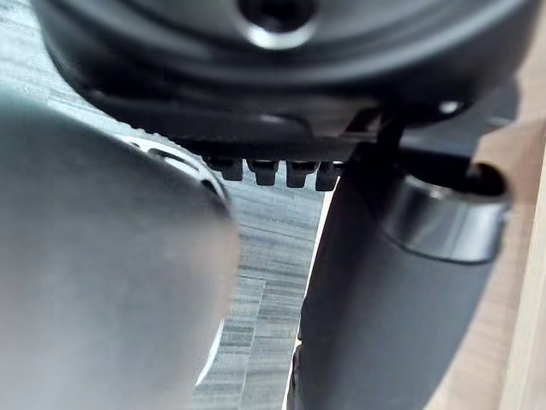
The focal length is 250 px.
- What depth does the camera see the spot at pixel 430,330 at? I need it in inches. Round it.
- 2 in
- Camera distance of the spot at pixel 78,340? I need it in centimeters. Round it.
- 7 cm
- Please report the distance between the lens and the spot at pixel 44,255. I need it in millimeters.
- 69 mm
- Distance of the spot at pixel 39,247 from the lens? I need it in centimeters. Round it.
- 7 cm
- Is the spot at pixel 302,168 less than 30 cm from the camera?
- yes
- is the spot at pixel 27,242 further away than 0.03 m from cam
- yes
